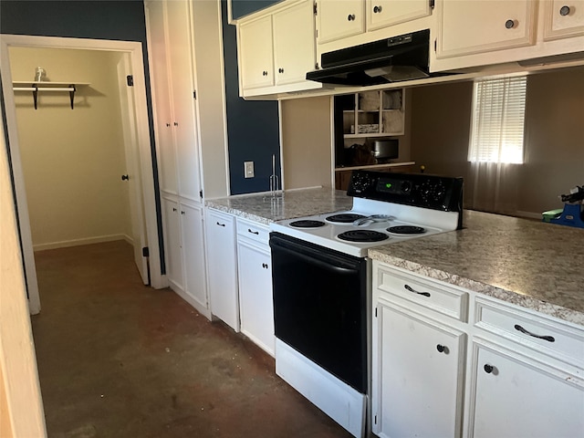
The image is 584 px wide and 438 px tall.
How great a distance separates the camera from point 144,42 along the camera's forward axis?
3898 mm

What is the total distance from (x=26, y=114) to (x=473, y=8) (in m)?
5.15

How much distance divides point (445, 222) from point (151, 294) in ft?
9.31

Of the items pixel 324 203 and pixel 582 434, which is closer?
pixel 582 434

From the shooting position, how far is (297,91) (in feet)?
9.55

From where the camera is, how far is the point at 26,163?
5410mm

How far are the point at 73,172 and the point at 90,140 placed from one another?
44cm

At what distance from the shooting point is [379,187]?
8.16 feet

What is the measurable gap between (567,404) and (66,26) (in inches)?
154

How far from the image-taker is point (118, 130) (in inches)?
228

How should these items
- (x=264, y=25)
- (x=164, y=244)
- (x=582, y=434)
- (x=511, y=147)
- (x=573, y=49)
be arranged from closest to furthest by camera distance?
(x=582, y=434), (x=573, y=49), (x=264, y=25), (x=164, y=244), (x=511, y=147)

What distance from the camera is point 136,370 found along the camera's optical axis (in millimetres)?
2826

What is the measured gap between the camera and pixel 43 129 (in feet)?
17.8

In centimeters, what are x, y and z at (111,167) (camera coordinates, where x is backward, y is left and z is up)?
(-588, 228, 65)

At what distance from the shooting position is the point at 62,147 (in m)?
5.57

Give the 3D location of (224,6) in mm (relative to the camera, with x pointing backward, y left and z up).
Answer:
(-3191, 461, 1459)

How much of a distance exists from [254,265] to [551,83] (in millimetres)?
5496

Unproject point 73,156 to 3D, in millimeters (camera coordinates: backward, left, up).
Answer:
(-5648, 2659, 761)

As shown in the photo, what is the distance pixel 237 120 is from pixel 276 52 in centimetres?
65

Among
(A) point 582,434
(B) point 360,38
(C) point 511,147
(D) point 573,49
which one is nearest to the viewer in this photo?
(A) point 582,434

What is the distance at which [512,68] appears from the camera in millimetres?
1926

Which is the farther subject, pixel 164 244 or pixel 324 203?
pixel 164 244

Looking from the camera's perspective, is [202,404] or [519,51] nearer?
[519,51]
